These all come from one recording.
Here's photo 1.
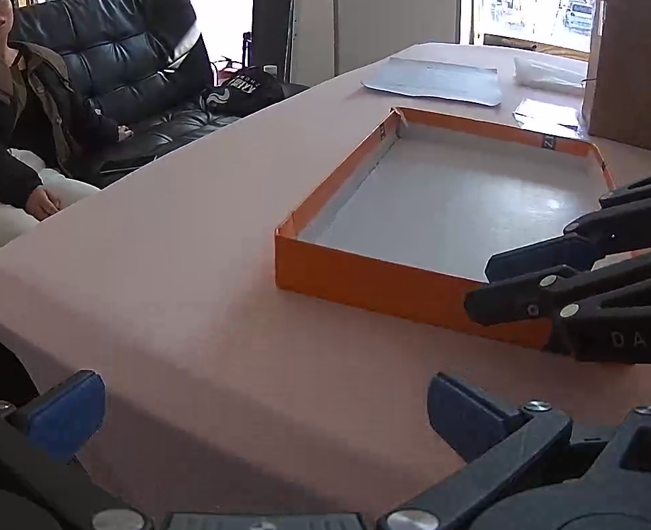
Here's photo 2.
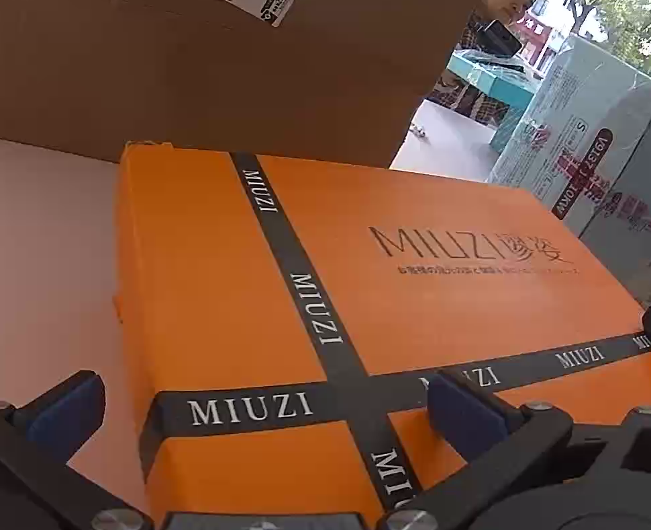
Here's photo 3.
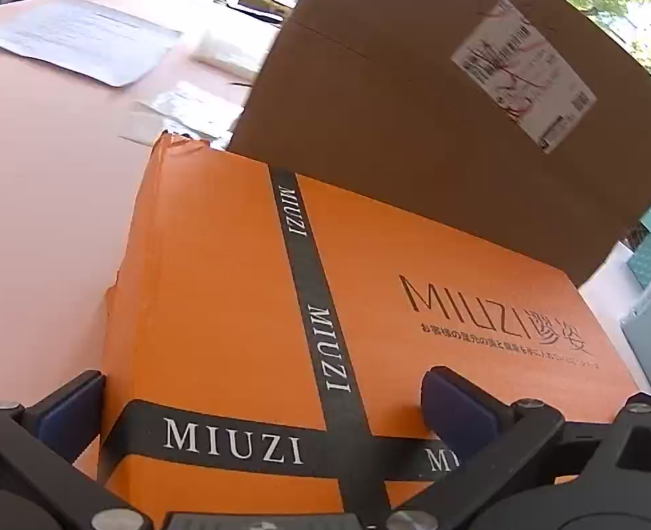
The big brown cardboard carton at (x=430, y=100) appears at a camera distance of 16.6in.
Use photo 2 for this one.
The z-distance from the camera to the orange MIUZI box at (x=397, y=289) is 7.9in.
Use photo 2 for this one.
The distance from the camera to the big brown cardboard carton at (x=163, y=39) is 13.3in.
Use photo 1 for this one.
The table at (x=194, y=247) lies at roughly 12.7in from the camera.
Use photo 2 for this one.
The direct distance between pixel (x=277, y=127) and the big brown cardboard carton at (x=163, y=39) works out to 4.8in.
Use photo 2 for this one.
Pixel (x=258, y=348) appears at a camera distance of 6.0in.
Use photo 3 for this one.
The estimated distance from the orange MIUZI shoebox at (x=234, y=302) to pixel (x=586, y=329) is 8.1in.
